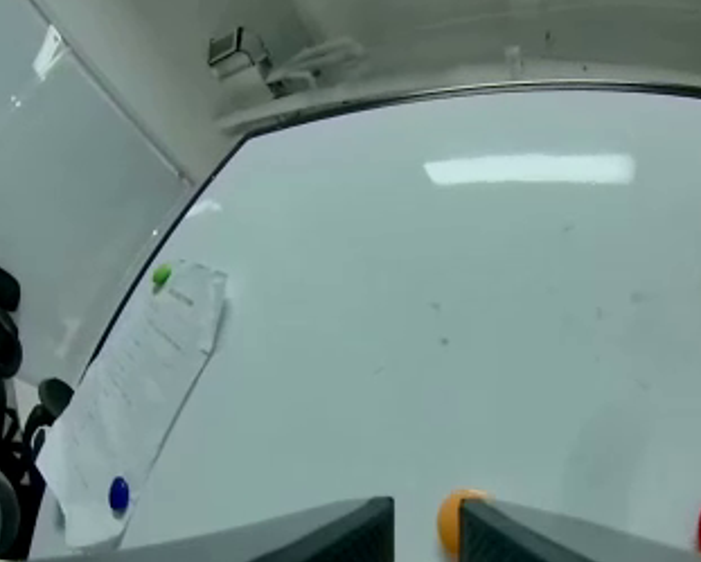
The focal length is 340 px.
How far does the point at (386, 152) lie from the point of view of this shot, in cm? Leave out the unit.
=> 31.0
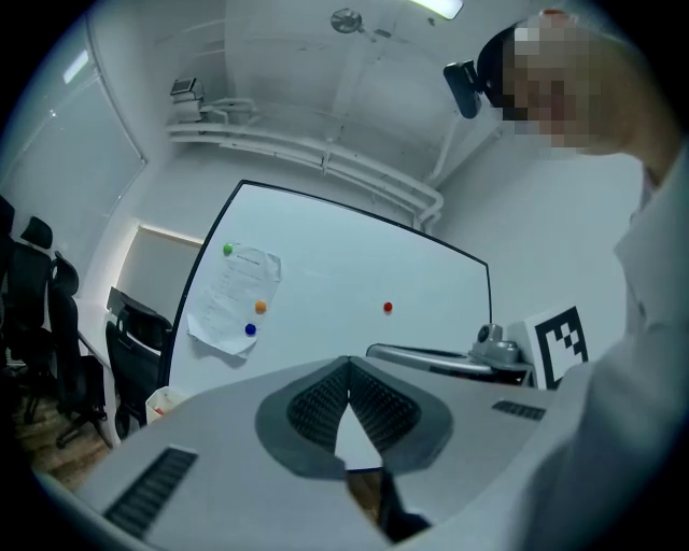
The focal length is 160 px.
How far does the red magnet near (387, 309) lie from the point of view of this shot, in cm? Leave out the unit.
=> 48.8
